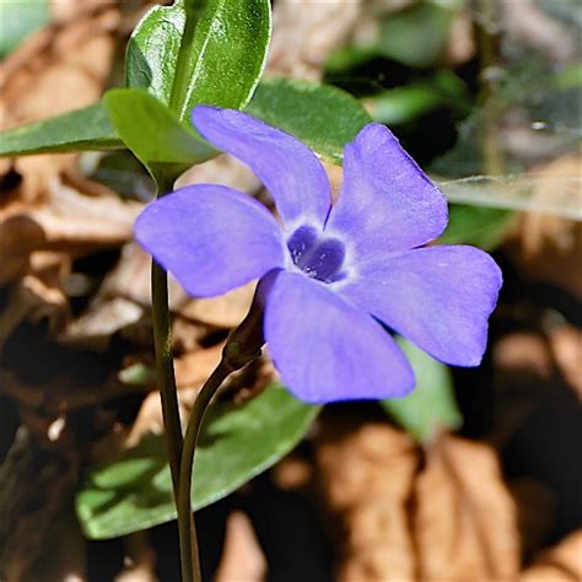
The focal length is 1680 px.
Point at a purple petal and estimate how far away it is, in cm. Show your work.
Location: (434, 298)
Edges: (346, 284), (490, 313)
Size in pixels = sqrt((490 - 346)^2 + (313 - 284)^2) = 147 px
Real size ≈ 1.2 cm
Depth = focal length * real size / size in pixels = 1680 * 1.2 / 147 = 13.7 cm
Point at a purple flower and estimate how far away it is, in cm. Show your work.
Location: (329, 258)
Edges: (187, 187), (484, 341)
Size in pixels = sqrt((484 - 187)^2 + (341 - 187)^2) = 335 px
Real size ≈ 2.6 cm
Depth = focal length * real size / size in pixels = 1680 * 2.6 / 335 = 13.0 cm
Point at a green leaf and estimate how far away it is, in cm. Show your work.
Location: (214, 464)
Edges: (81, 518), (317, 408)
Size in pixels = sqrt((317 - 81)^2 + (518 - 408)^2) = 260 px
Real size ≈ 2.8 cm
Depth = focal length * real size / size in pixels = 1680 * 2.8 / 260 = 18.1 cm
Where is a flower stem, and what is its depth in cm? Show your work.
Location: (168, 368)
Edges: (156, 177), (190, 538)
Size in pixels = sqrt((190 - 156)^2 + (538 - 177)^2) = 363 px
Real size ≈ 3.1 cm
Depth = focal length * real size / size in pixels = 1680 * 3.1 / 363 = 14.3 cm
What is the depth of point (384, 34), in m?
0.232
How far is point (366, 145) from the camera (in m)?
0.139
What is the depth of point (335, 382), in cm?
11.9
